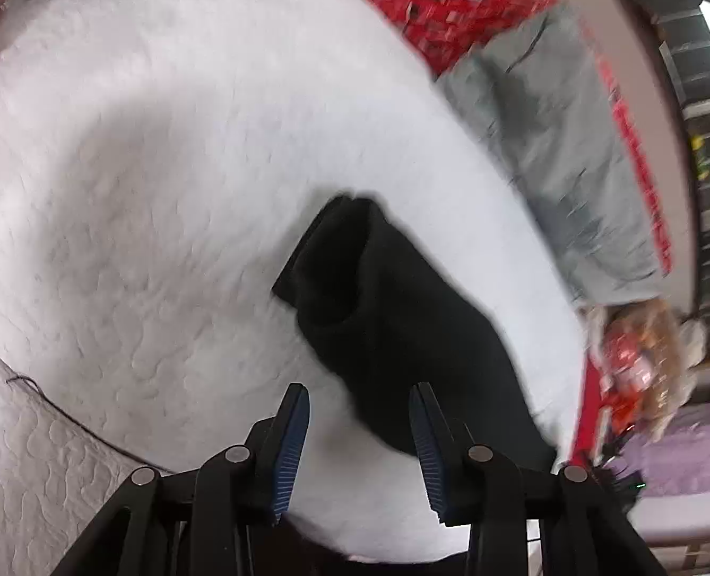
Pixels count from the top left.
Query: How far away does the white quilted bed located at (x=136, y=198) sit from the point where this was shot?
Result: About 13.5cm.
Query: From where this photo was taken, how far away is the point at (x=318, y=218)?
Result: About 19.9cm.
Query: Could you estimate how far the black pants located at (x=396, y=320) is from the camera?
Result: About 20.5cm.
